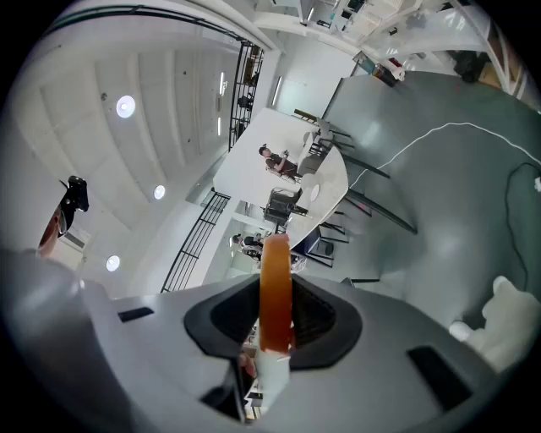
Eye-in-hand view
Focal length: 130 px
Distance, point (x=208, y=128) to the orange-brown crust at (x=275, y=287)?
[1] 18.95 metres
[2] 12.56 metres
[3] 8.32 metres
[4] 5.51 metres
3
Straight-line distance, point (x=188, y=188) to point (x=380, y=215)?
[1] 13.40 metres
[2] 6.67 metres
2
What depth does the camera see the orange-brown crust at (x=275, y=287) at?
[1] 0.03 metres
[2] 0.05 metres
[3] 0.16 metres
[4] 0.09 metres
4
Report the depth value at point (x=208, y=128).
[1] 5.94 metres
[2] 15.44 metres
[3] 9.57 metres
1
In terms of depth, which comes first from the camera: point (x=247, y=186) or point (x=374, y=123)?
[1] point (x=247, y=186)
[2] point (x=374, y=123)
2
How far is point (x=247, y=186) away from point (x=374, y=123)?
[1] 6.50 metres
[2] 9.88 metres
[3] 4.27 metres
3
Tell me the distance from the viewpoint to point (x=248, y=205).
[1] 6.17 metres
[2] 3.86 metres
1
